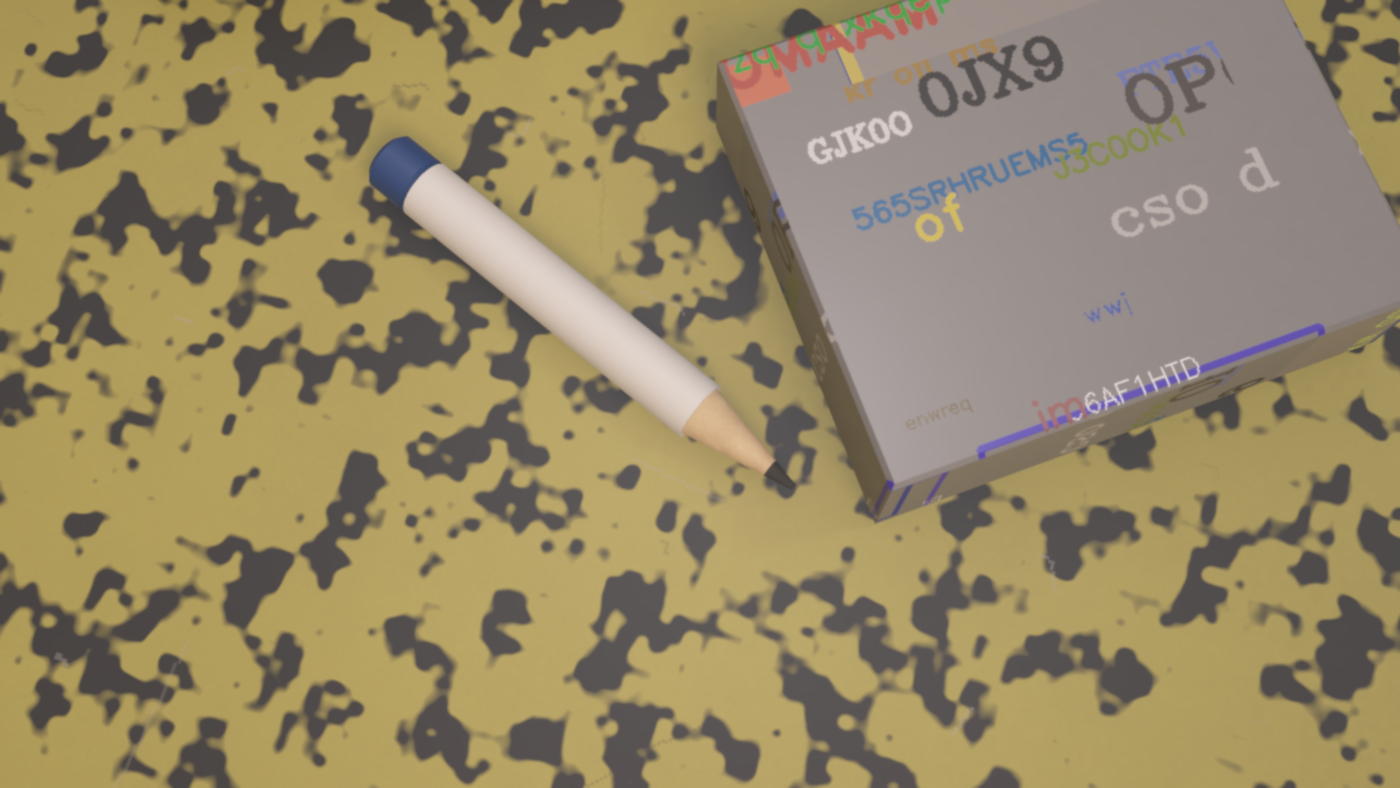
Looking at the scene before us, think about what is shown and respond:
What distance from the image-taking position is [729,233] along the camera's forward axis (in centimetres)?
28.2

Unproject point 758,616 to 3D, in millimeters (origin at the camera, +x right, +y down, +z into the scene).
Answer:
(9, 35, 265)

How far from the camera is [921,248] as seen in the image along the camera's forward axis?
0.25 metres

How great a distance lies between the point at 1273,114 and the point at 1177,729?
97 millimetres

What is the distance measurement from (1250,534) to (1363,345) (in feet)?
0.12

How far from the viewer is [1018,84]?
26.1cm

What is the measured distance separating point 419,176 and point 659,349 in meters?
0.05

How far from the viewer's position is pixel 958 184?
0.841ft

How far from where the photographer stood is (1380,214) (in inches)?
10.03

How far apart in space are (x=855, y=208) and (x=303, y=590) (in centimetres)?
10.6

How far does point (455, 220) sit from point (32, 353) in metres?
0.07

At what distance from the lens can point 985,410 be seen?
247 mm

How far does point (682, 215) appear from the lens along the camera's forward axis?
0.929 feet

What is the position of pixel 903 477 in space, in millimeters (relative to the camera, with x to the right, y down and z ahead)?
(30, 12, 244)

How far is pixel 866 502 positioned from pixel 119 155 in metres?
0.14

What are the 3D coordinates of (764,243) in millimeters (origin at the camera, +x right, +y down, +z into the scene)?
(11, -25, 279)

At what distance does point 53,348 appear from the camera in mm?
277

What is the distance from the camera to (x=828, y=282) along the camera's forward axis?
0.25 meters
